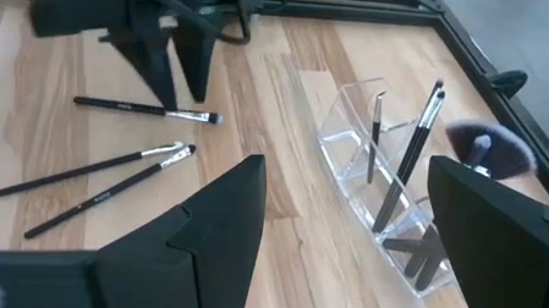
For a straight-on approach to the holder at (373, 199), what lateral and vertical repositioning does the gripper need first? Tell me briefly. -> You'd go 2.0 inches right and 6.8 inches down.
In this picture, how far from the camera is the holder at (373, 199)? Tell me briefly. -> I'd say 15.3 inches.
